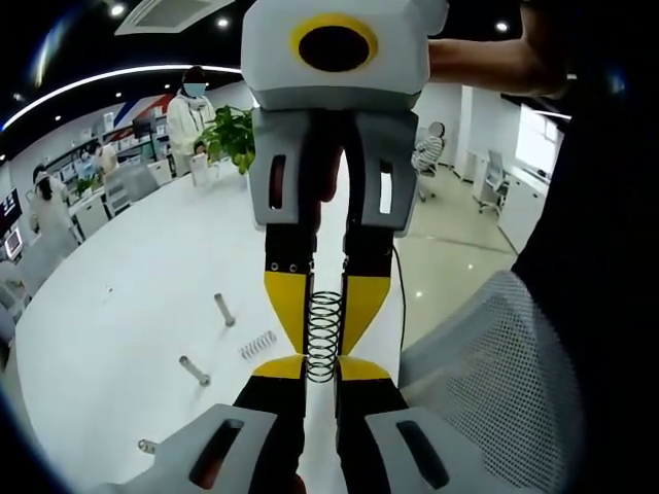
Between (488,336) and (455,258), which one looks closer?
(488,336)

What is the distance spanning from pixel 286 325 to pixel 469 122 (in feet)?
15.993

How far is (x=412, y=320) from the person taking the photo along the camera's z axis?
49.09 inches

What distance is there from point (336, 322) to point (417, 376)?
0.652ft

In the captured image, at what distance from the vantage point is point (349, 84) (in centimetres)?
6.8

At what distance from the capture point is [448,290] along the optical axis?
1430mm

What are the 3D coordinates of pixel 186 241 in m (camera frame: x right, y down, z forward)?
(-0.345, -0.039, 0.470)

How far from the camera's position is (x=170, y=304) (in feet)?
1.008

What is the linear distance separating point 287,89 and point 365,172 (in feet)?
0.171

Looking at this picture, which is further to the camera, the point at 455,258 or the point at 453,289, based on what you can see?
the point at 455,258

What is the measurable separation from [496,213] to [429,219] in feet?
4.930

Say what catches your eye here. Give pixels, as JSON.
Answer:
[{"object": "spring", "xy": [324, 333]}]

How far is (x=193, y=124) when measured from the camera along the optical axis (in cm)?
109.5

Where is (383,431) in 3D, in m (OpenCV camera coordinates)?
(0.017, 0.051, 0.046)

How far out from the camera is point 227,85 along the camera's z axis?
413.4 centimetres

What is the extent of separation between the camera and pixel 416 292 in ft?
4.715

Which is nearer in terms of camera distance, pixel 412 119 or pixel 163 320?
pixel 412 119

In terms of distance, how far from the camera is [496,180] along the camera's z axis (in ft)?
6.744
